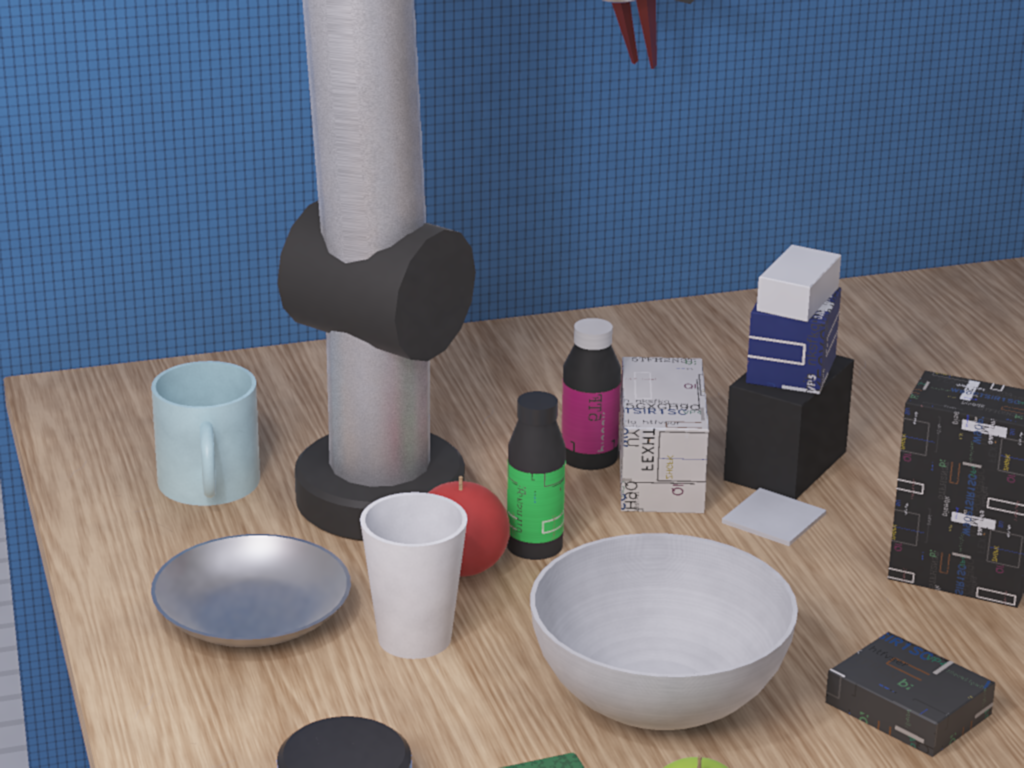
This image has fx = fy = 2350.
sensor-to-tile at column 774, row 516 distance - 1.8m.
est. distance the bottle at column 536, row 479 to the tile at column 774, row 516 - 0.2m.
